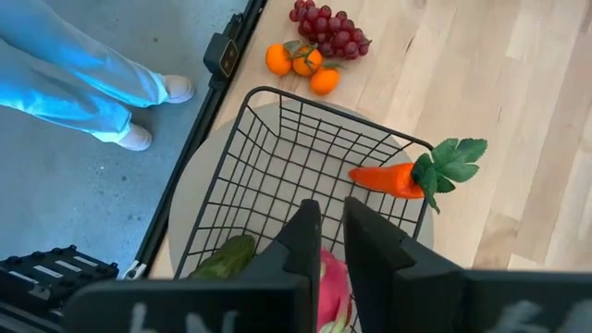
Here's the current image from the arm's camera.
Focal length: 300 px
The side offset from the fingertips to the green pepper at (224,256) works out to four inches left.
The remaining forward travel before the fingers are even with the green pepper at (224,256) is eight inches.
